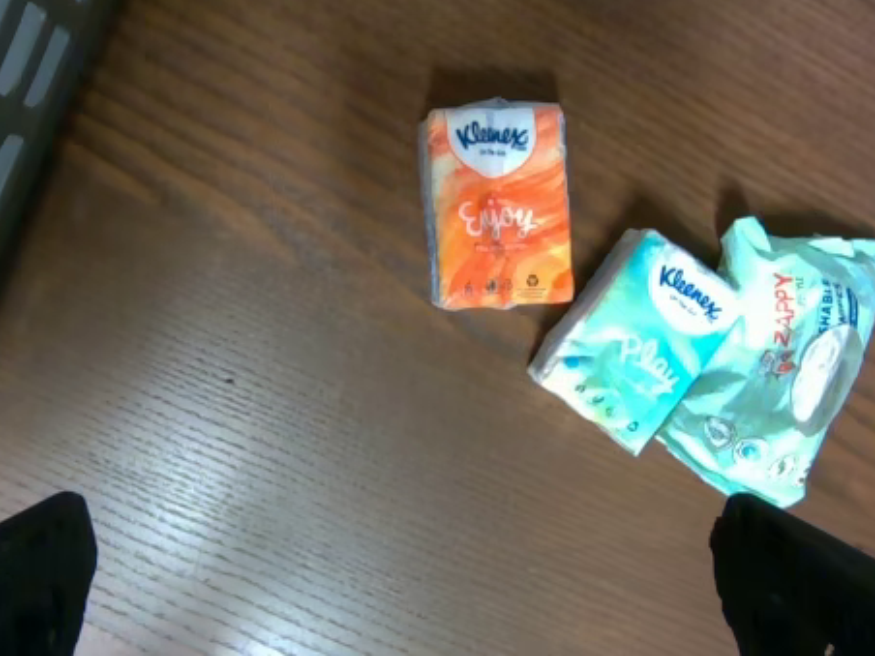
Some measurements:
Operator: Someone sees this photo directly on a screen. Which half, left or right, should they look at to find the mint wipes pouch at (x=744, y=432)?
Robot: right
Operator: If the mint wipes pouch is handed over to where the orange Kleenex pack sits, which way does it travel in the image, left or right?
Robot: left
Operator: A scan reads the image's pixels row by row starting from the bottom. Which does it reach first, the mint wipes pouch or the orange Kleenex pack?
Robot: the mint wipes pouch
